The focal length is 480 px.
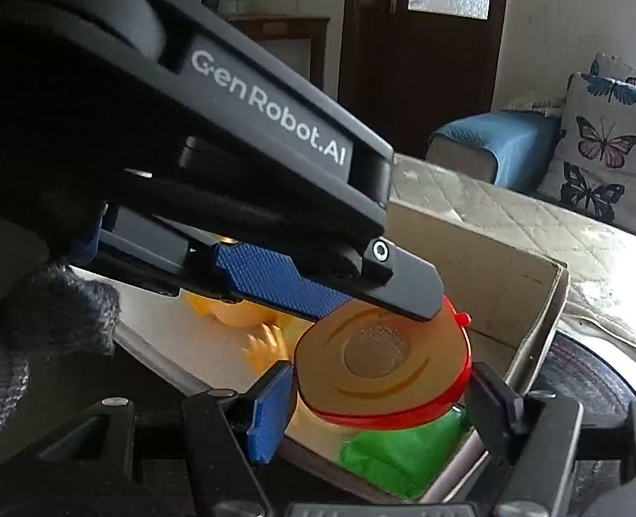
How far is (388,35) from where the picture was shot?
2.33 meters

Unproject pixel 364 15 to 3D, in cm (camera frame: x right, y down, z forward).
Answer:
(20.8, -123.4, 223.4)

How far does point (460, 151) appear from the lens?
1213 mm

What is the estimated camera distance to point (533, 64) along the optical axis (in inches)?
67.31

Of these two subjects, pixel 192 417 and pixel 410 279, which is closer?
pixel 192 417

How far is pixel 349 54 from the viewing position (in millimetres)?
2300

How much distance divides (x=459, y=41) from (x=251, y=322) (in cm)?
216.8

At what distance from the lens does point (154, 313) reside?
1.098 ft

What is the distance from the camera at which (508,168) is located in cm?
123.6

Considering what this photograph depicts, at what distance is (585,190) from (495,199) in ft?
3.28

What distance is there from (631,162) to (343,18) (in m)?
1.59

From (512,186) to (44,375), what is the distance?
1.31m

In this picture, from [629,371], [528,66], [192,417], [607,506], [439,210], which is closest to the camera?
[607,506]

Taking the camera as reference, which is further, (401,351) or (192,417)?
(401,351)

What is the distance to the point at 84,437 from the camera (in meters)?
0.08

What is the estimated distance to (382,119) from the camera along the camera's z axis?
2.49 m

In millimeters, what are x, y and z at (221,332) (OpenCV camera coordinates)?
(-66, 50, 321)

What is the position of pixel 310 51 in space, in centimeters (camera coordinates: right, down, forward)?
(-6.4, -109.6, 241.5)

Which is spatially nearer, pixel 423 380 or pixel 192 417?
pixel 192 417

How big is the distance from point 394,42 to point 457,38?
370 mm

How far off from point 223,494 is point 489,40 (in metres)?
2.12

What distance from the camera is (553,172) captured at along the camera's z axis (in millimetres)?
1397

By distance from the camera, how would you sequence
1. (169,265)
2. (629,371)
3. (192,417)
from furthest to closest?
(629,371) > (169,265) > (192,417)
